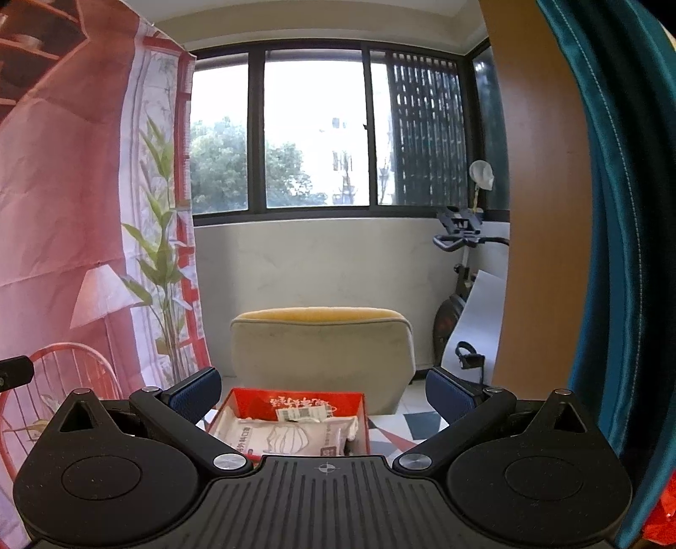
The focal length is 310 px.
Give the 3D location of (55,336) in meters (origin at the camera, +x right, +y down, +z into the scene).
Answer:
(-0.551, 0.083, 0.475)

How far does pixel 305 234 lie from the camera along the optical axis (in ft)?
6.048

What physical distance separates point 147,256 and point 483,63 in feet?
7.682

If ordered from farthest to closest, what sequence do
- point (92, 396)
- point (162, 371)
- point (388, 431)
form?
point (162, 371) → point (388, 431) → point (92, 396)

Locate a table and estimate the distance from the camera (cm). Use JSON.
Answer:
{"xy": [416, 427], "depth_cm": 72.6}

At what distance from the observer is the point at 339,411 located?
68.7 cm

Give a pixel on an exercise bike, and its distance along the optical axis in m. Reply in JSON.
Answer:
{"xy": [459, 270], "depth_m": 1.578}

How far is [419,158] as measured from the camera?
1.931m

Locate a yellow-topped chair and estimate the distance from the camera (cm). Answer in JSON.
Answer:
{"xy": [323, 351], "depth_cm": 68.1}

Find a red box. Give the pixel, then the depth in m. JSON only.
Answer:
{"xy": [296, 401], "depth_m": 0.691}

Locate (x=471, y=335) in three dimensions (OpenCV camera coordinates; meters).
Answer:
(0.687, 0.184, 1.342)

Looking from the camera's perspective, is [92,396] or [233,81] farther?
[233,81]

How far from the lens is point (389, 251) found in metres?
1.899

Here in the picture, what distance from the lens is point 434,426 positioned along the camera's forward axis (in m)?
0.723

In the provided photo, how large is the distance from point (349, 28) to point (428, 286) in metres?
1.834

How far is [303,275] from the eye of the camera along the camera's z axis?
189.8 cm

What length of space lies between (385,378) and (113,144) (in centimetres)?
92.1

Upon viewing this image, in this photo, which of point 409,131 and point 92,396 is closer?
point 92,396

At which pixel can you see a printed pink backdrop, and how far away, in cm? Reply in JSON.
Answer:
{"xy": [76, 202], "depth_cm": 52.3}

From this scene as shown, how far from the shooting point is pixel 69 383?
50.4 cm

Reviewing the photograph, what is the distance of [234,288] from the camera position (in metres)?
1.894

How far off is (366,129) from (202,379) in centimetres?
209.5
